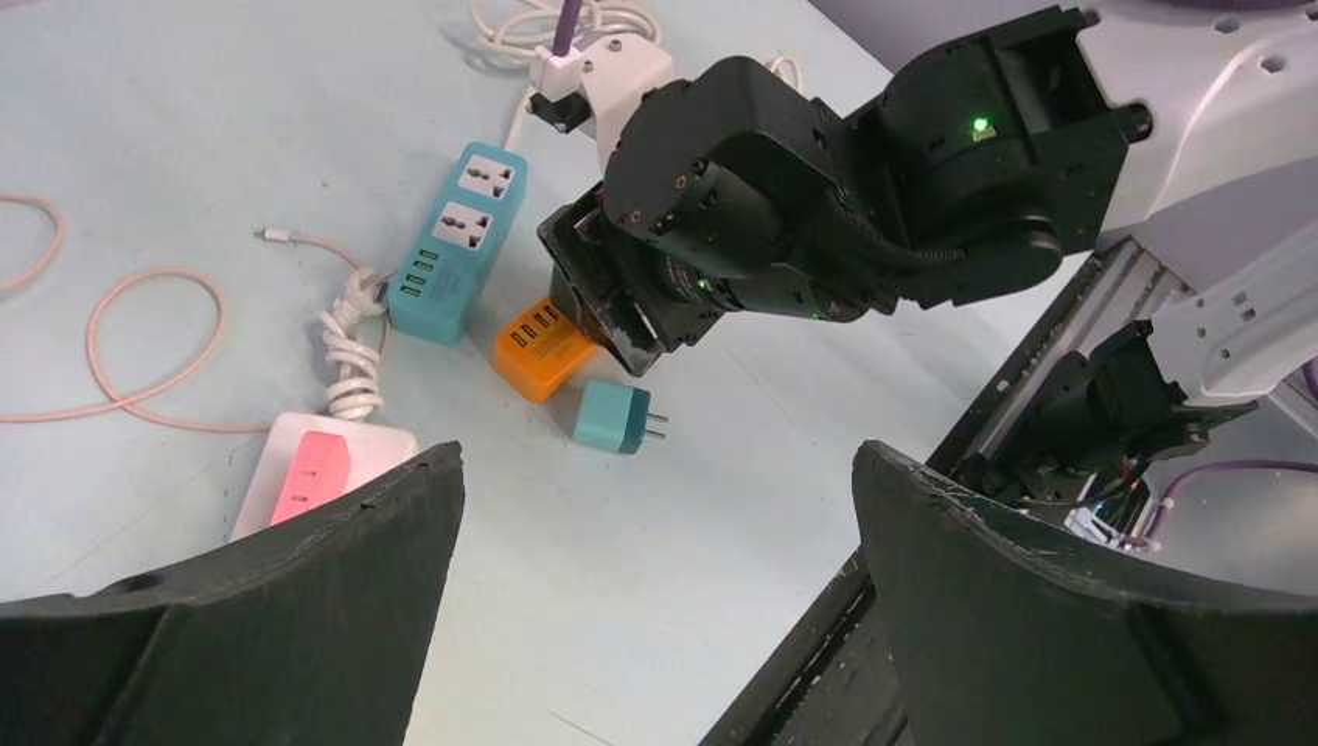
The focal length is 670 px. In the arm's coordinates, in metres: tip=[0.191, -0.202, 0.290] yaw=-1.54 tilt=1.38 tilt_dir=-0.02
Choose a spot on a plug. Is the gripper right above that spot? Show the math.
Plug: at (616, 412)
Going straight down, the gripper lands at: (539, 632)
Gap right in the image ≈ 0.036 m
Gap up in the image ≈ 0.134 m
Image right, in the arm's axes = (cos(yaw), sin(yaw)) = (cos(-1.54), sin(-1.54)) = (0.031, -1.000)
Image up, in the arm's axes = (-sin(yaw), cos(yaw)) = (1.000, 0.031)
Move = gap right × image right + gap up × image up = 0.036 × (0.031, -1.000) + 0.134 × (1.000, 0.031) = (0.135, -0.032) m
Goal = tip + move = (0.191, -0.202) + (0.135, -0.032) = (0.326, -0.234) m
Distance to move = √(0.135² + (-0.032)²) = 0.139 m
Lined up (within 0.02 m)? 0.139 ≥ 0.02, so no
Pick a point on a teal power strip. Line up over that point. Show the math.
Teal power strip: at (437, 286)
Going straight down, the gripper lands at: (539, 632)
Gap right in the image ≈ -0.088 m
Gap up in the image ≈ 0.209 m
Image right, in the arm's axes = (cos(yaw), sin(yaw)) = (cos(-1.54), sin(-1.54)) = (0.031, -1.000)
Image up, in the arm's axes = (-sin(yaw), cos(yaw)) = (1.000, 0.031)
Move = gap right × image right + gap up × image up = -0.088 × (0.031, -1.000) + 0.209 × (1.000, 0.031) = (0.206, 0.094) m
Goal = tip + move = (0.191, -0.202) + (0.206, 0.094) = (0.397, -0.108) m
Distance to move = √(0.206² + 0.094²) = 0.226 m
Already lined up (within 0.02 m)? 0.226 ≥ 0.02, so no
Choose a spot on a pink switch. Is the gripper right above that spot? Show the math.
Pink switch: at (322, 462)
Going straight down, the gripper lands at: (539, 632)
Gap right in the image ≈ -0.117 m
Gap up in the image ≈ 0.063 m
Image right, in the arm's axes = (cos(yaw), sin(yaw)) = (cos(-1.54), sin(-1.54)) = (0.031, -1.000)
Image up, in the arm's axes = (-sin(yaw), cos(yaw)) = (1.000, 0.031)
Move = gap right × image right + gap up × image up = -0.117 × (0.031, -1.000) + 0.063 × (1.000, 0.031) = (0.059, 0.119) m
Goal = tip + move = (0.191, -0.202) + (0.059, 0.119) = (0.250, -0.083) m
Distance to move = √(0.059² + 0.119²) = 0.133 m
Lined up (within 0.02 m)? 0.133 ≥ 0.02, so no
